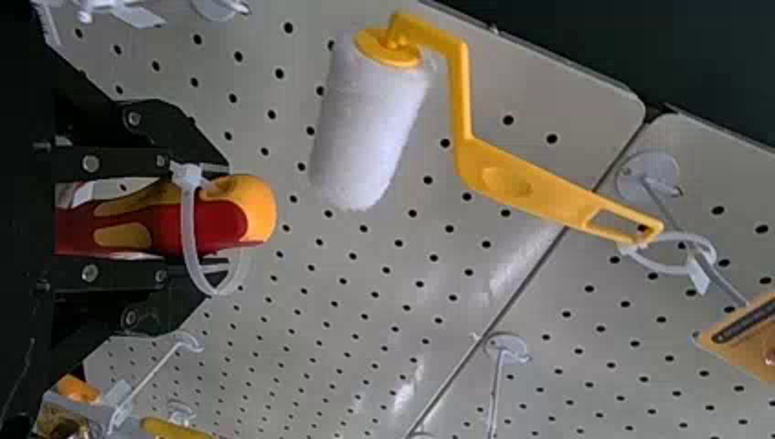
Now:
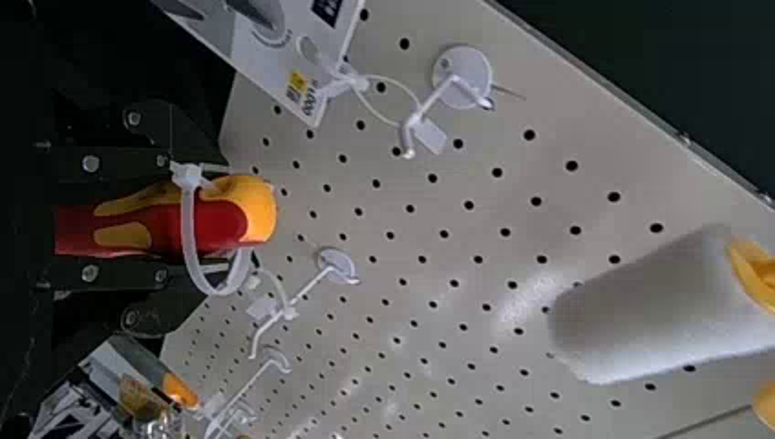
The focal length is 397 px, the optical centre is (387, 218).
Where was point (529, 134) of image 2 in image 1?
[290, 28]
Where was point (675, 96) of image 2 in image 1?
out of view
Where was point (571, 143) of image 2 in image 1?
[323, 24]
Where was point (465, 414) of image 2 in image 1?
[360, 334]
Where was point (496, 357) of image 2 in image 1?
[358, 263]
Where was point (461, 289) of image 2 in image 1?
[302, 204]
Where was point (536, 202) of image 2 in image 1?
[325, 93]
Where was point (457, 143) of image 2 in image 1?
[241, 57]
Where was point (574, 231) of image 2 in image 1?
hidden
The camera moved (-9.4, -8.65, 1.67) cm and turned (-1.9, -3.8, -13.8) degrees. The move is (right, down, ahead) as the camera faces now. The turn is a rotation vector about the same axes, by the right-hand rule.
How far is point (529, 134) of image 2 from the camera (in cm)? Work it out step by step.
In image 1: (290, 28)
Lens distortion: small
With the camera's turn undone = (290, 28) rotated by (1.9, 3.8, 13.8) degrees = (366, -1)
Parallax in x = 366 - 529 = -163 px
Pixels from centre = 366 - 387 = -21 px
Depth = (focal length * move right - pixels from centre * move ahead) / parallax = (397 * (-9.4) - (-21) * 1.67) / (-163) = (-3731.8 - (-35.07)) / (-163) = -3696.73 / (-163) = 22.7 cm
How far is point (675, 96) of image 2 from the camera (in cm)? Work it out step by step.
In image 1: out of view, so can't triangulate
Estimated depth ≈ 19.7 cm
